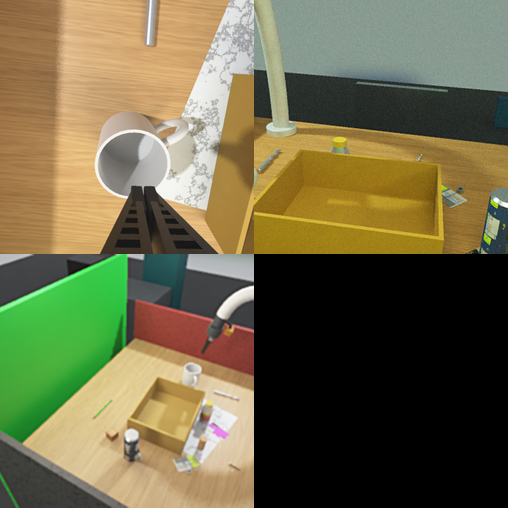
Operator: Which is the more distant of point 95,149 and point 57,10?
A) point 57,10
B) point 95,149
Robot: B
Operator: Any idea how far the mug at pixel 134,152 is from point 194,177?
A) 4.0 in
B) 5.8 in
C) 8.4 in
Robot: A
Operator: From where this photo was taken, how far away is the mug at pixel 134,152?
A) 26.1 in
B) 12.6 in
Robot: B
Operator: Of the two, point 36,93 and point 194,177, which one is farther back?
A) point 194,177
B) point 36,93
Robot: A
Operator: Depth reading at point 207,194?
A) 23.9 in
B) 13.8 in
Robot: B
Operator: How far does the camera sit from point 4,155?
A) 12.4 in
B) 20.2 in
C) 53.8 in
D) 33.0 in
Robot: A
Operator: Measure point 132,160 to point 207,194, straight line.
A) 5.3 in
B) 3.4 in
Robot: A
